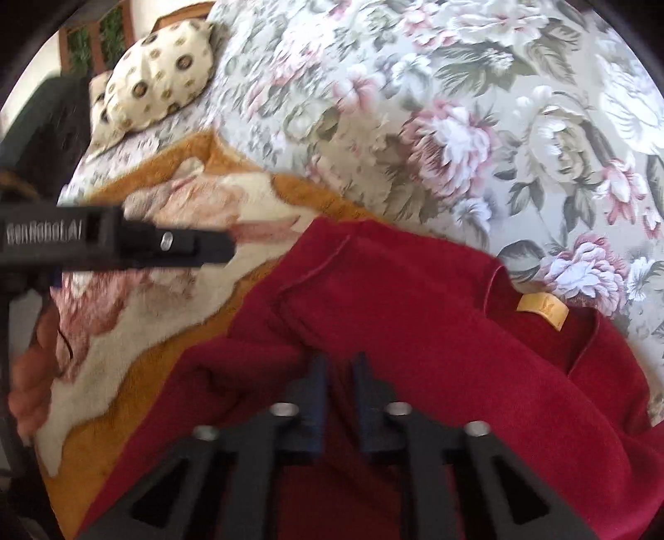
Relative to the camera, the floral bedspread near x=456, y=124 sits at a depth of 5.9 in.
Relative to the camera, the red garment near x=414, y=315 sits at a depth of 5.6 in.
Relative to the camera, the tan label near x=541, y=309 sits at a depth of 5.7 in.
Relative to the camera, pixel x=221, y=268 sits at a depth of 7.8 in.
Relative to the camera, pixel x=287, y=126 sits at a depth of 10.7 in.
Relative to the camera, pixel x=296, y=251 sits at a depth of 6.9 in.
